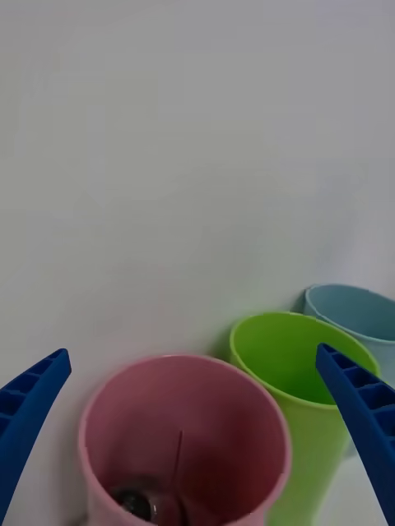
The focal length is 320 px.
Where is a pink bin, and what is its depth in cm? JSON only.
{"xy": [185, 440], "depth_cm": 35.4}
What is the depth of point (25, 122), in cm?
19.7
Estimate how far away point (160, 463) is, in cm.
35.9
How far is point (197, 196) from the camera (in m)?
0.30
